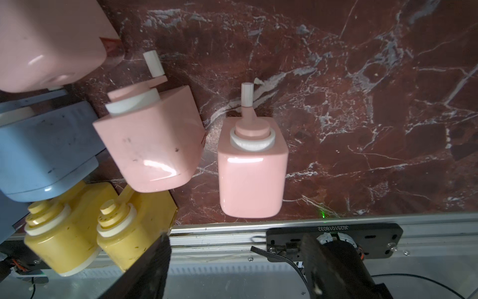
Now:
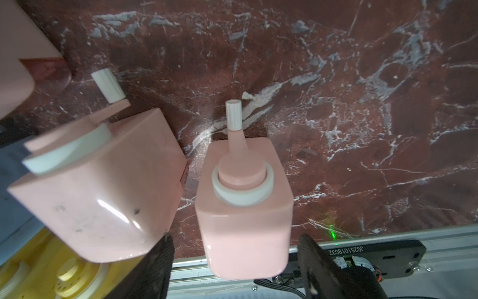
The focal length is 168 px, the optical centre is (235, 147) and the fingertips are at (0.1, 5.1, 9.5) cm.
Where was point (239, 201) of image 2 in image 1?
[250, 147]
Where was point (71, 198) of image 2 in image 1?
[135, 133]
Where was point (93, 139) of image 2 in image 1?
[150, 96]
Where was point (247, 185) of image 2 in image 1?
[256, 136]
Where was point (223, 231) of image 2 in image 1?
[236, 170]
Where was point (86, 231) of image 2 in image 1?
[140, 160]
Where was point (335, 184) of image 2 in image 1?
[326, 164]
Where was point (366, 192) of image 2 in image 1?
[351, 174]
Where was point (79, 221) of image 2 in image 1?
[137, 152]
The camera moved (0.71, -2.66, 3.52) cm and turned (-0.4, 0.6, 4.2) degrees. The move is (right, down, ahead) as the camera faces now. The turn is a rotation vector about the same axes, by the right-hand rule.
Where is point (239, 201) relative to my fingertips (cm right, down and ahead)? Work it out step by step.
In image 1: (250, 147)
Lens distortion: small
Corrected for the turn = (250, 147) rotated by (0.4, -0.6, -4.2) degrees = (248, 145)
Disparity in y = 145 - 201 = -56 px
Pixels from centre = 145 - 147 = -2 px
Depth = (focal length * move down - pixels from centre * move ahead) / disparity = (168 * (-2.66) - (-2) * 3.52) / (-56) = (-446.88 - (-7.04)) / (-56) = -439.84 / (-56) = 7.9 cm
Right of the camera = (x - centre x) * depth / focal length = (239 - 235) * 7.9 / 168 = 0.2 cm
Down from the camera = (y - centre y) * depth / focal length = (201 - 147) * 7.9 / 168 = 2.5 cm
Offset = (right, down, depth) - fingertips = (0.2, 2.5, 7.9) - (0.1, 5.1, 9.5) = (0.1, -2.6, -1.6) cm
Would closing now pinch that exact spot? no
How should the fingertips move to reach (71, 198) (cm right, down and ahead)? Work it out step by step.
In image 1: (135, 133)
Lens distortion: small
Corrected for the turn = (135, 133) rotated by (0.4, -0.6, -4.2) degrees = (132, 139)
Disparity in x = 132 - 71 = 61 px
Pixels from centre = 132 - 235 = -103 px
Depth = (focal length * move right - pixels from centre * move ahead) / disparity = (168 * 0.71 - (-103) * 3.52) / 61 = (119.28 - (-362.56)) / 61 = 481.84 / 61 = 7.9 cm
Right of the camera = (x - centre x) * depth / focal length = (71 - 235) * 7.9 / 168 = -7.7 cm
Down from the camera = (y - centre y) * depth / focal length = (198 - 147) * 7.9 / 168 = 2.4 cm
Offset = (right, down, depth) - fingertips = (-7.7, 2.4, 7.9) - (0.1, 5.1, 9.5) = (-7.8, -2.7, -1.6) cm
Would closing now pinch that exact spot? no
